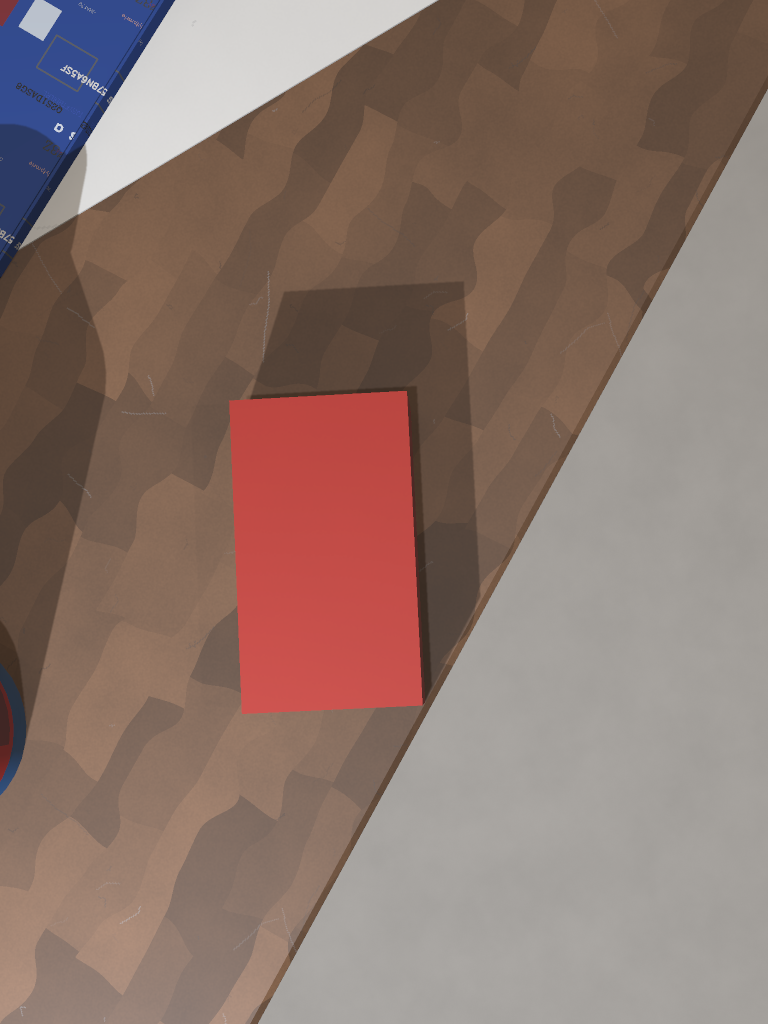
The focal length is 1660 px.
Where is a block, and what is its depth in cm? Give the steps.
Location: (326, 553)
Edges: (318, 396), (333, 709)
Size in the image = √((333 - 318)² + (709 - 396)²) = 313 px
Real size ≈ 9.2 cm
Distance from the camera = focal length × real size / size in the image = 1660 × 9.2 / 313 = 48.8 cm
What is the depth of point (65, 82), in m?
0.52
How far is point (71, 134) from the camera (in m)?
0.52
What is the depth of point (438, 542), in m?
0.52
